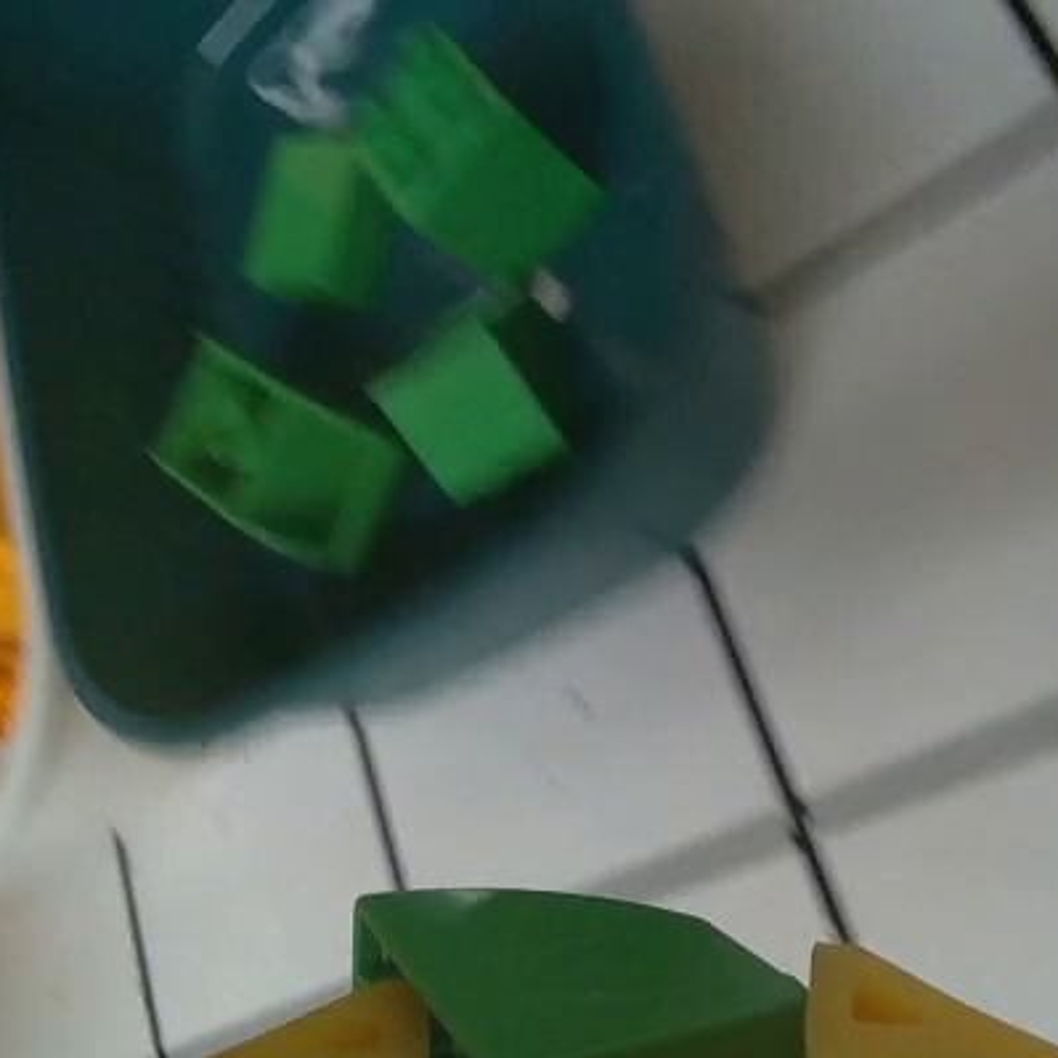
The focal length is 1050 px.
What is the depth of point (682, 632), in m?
0.219
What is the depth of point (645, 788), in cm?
22.0
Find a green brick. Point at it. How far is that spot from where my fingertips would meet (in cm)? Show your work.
Where the fingertips would meet: pixel (605, 1034), depth ≈ 9.3 cm
Green brick: pixel (462, 165), depth ≈ 21.0 cm
Ahead = object depth - fingertip depth = 21.0 - 9.3 = 11.7 cm
Right of the fingertips ≈ -2.6 cm
Down from the fingertips ≈ -13.1 cm
Total distance = √(ahead² + right² + down²) = √(11.7² + (-2.6)² + (-13.1)²) = 17.8 cm
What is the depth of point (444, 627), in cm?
17.0
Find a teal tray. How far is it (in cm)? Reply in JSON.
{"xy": [125, 117], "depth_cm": 30.0}
